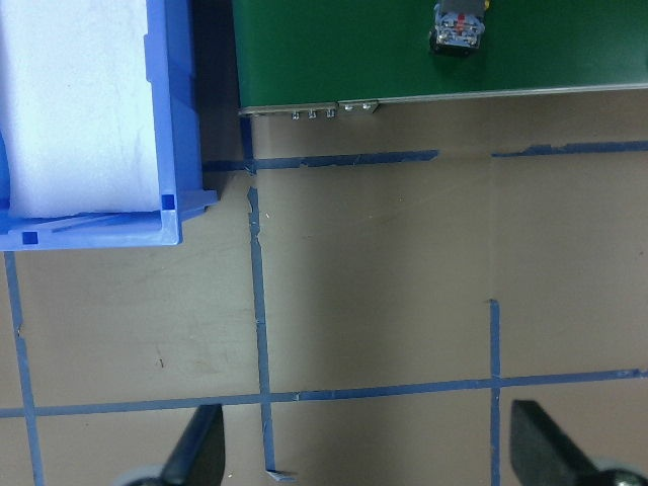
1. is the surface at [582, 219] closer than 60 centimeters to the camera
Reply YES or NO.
YES
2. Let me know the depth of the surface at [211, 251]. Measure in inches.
roughly 18.4 inches
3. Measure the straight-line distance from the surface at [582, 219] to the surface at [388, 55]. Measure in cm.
roughly 26.3 centimeters
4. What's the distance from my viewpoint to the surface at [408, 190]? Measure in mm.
roughly 465 millimeters
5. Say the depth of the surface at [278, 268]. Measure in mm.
roughly 471 millimeters
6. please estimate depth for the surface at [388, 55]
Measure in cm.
roughly 37.9 centimeters
